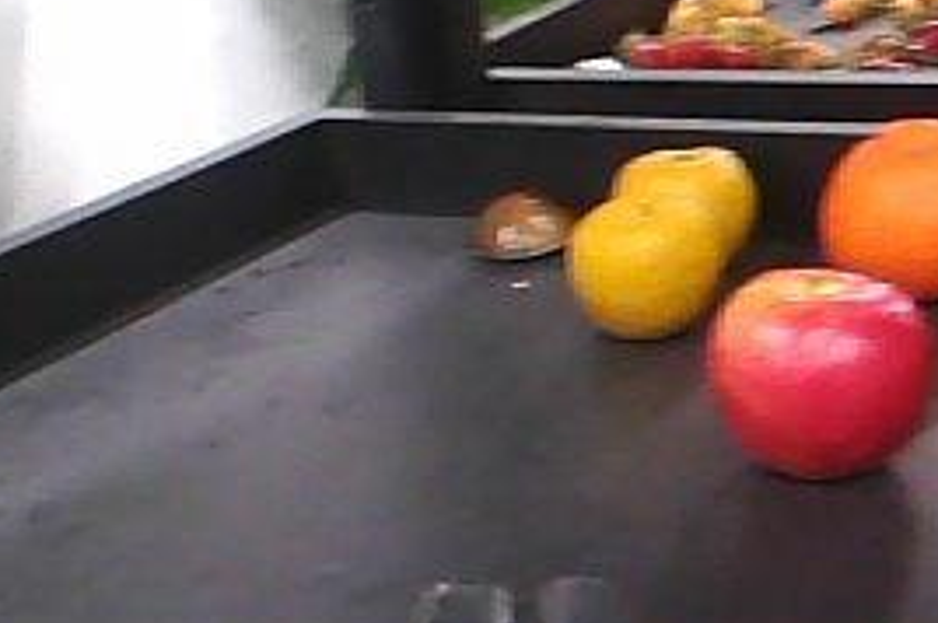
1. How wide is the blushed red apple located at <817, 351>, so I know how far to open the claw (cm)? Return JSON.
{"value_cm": 9.3}
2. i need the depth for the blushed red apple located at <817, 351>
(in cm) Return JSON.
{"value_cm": 72.7}
